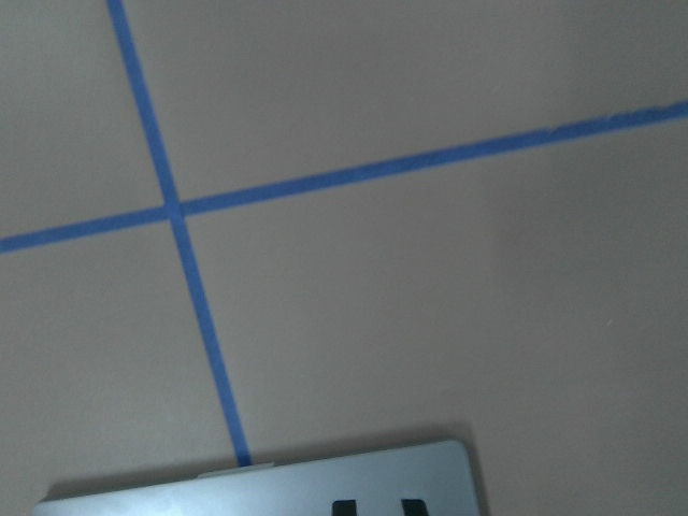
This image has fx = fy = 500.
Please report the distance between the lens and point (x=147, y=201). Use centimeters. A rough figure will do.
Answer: 30
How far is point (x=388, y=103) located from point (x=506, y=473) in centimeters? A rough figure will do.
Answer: 23
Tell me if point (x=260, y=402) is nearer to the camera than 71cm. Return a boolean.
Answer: True
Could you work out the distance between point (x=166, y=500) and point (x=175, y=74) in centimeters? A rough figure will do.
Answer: 26
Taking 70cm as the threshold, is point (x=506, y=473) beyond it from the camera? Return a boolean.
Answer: False
